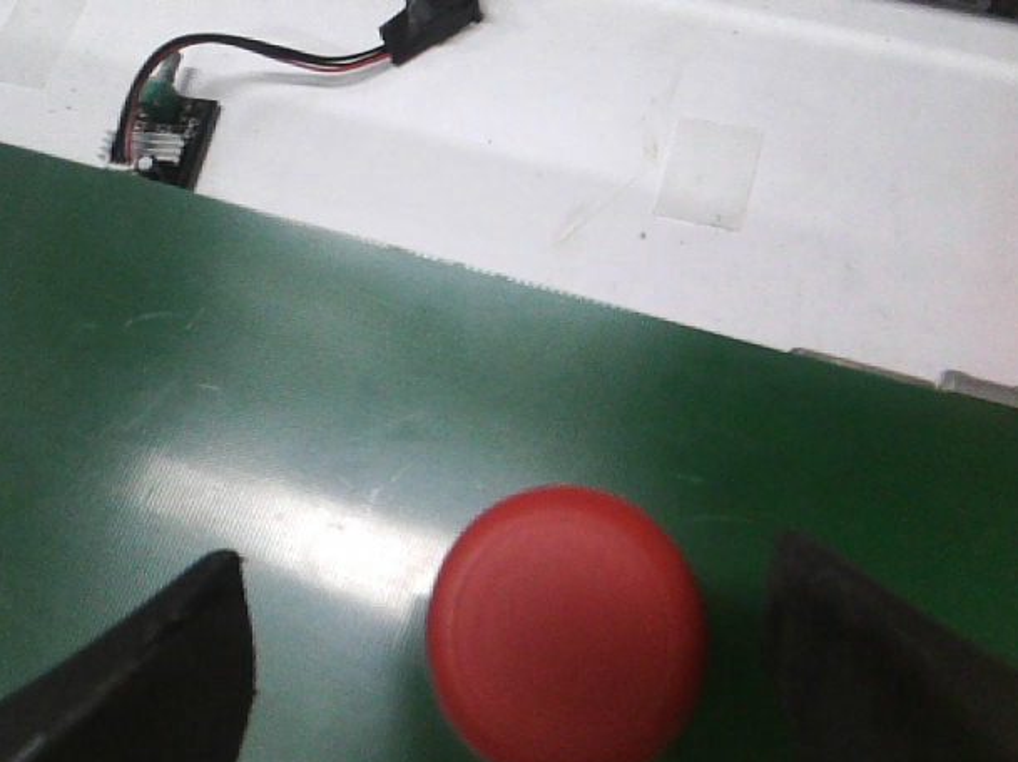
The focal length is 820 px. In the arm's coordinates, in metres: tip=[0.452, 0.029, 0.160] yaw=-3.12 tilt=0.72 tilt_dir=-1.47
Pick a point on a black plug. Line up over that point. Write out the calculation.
Black plug: at (430, 32)
Spot straight below the gripper: (523, 610)
Offset right in the picture ≈ -0.037 m
Offset up in the picture ≈ 0.225 m
Picture right, in the arm's axes = (cos(yaw), sin(yaw)) = (cos(-3.12), sin(-3.12)) = (-1.000, -0.022)
Picture up, in the arm's axes = (-sin(yaw), cos(yaw)) = (0.022, -1.000)
Move = offset right × picture right + offset up × picture up = -0.037 × (-1.000, -0.022) + 0.225 × (0.022, -1.000) = (0.042, -0.224) m
Goal = tip + move = (0.452, 0.029) + (0.042, -0.224) = (0.494, -0.195) m
Distance to move = √(0.042² + (-0.224)²) = 0.228 m
Already lined up (within 0.02 m)? 0.228 ≥ 0.02, so no
